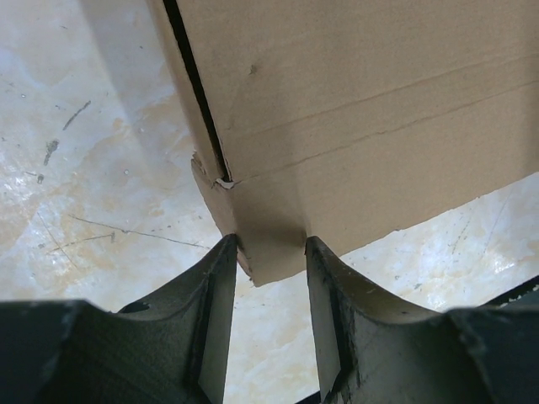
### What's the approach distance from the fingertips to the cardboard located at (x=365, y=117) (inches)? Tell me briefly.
1.2in or so.

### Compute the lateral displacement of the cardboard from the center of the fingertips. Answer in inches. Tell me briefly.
Looks like 1.4in to the right.

